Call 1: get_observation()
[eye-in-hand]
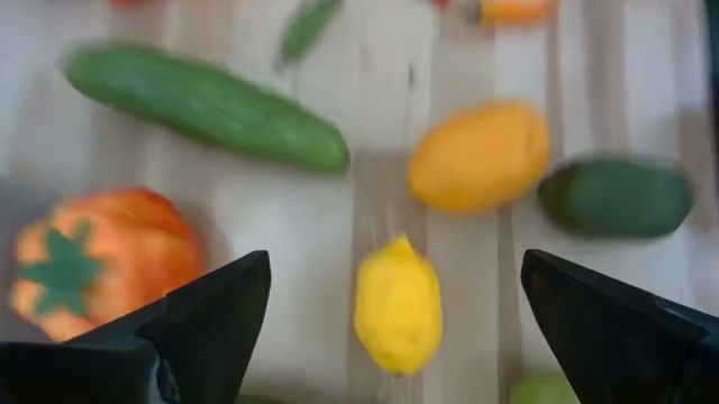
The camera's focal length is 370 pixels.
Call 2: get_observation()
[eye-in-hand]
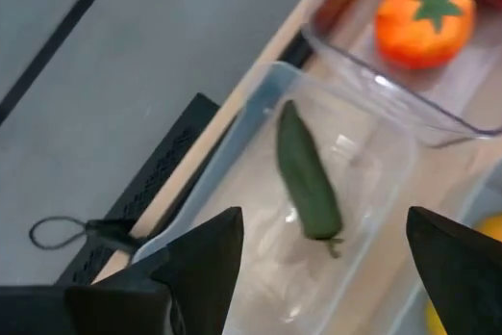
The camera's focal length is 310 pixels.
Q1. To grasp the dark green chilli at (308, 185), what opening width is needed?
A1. About 37 millimeters.

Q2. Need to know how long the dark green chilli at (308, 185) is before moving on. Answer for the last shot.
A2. About 139 millimeters.

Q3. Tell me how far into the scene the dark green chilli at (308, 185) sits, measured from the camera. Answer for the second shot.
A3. About 264 millimeters.

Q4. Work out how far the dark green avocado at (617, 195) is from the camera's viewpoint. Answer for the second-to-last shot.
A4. About 186 millimeters.

